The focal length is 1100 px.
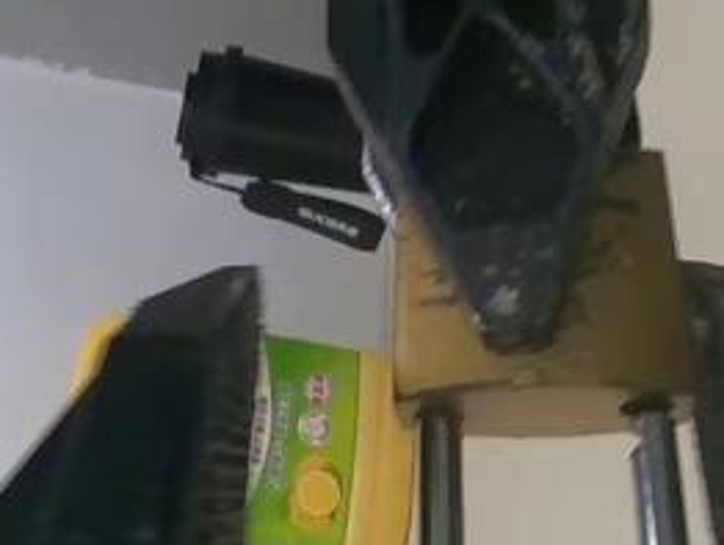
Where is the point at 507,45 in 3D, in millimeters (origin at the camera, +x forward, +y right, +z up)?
(85, 11, 18)

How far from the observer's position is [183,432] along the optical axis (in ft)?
0.247

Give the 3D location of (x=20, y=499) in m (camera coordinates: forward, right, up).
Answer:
(0.071, -0.022, -0.014)

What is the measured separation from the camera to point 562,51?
83mm

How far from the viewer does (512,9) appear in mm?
86

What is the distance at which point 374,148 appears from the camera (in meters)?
0.089

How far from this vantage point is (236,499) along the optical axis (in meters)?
0.087

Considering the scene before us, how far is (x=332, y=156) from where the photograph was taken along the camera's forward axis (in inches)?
28.12

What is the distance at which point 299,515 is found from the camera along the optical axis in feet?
2.316

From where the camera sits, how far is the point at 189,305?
9.4 centimetres

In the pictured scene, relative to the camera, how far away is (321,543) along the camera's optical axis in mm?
714
